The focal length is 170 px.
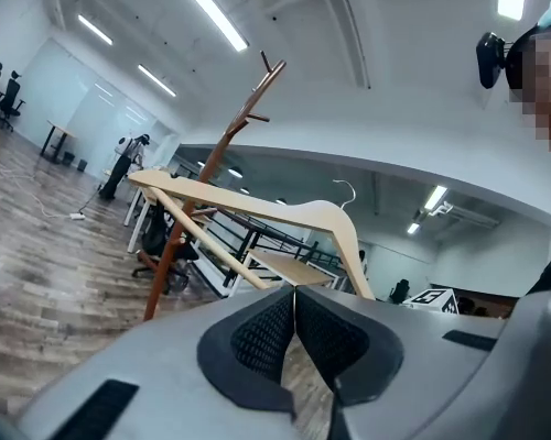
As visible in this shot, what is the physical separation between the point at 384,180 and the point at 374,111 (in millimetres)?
2669

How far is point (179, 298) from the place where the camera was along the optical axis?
1.562 meters

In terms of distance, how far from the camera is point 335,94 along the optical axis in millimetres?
2013

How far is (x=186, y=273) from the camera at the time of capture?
2.167m

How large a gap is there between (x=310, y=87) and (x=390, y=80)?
4.541 feet

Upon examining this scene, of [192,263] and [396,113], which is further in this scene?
[192,263]

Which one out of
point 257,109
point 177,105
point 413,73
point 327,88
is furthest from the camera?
point 177,105

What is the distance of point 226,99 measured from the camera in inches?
152.01

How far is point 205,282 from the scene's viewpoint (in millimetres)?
2224

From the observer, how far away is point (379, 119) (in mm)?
1550

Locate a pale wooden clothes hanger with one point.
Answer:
(304, 213)

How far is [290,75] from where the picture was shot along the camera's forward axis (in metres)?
2.347

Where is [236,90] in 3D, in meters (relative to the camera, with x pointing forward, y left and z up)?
(3.390, 1.032, 3.170)

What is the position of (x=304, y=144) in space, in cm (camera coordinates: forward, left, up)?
(205.6, -38.2, 100.9)

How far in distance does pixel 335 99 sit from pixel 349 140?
892 mm

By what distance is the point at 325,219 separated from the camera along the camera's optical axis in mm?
220

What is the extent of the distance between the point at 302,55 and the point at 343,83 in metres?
0.787

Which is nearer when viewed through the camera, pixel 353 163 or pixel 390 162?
pixel 390 162
